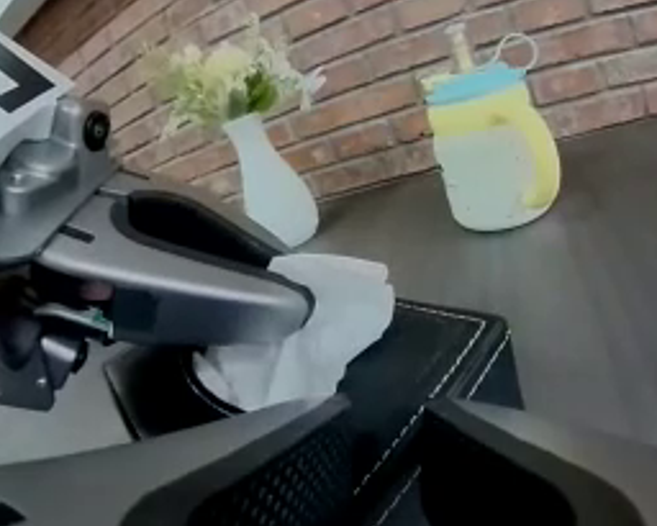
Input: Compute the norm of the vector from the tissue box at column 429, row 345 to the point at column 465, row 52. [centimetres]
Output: Roughly 33.1cm in a straight line.
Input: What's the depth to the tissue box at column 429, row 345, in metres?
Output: 0.143m from the camera.
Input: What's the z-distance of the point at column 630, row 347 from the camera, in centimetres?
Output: 19.6cm or so.
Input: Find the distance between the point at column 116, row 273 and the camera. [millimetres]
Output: About 131mm from the camera.
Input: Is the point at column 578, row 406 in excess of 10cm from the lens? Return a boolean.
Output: true
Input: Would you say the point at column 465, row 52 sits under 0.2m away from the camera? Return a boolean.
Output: false
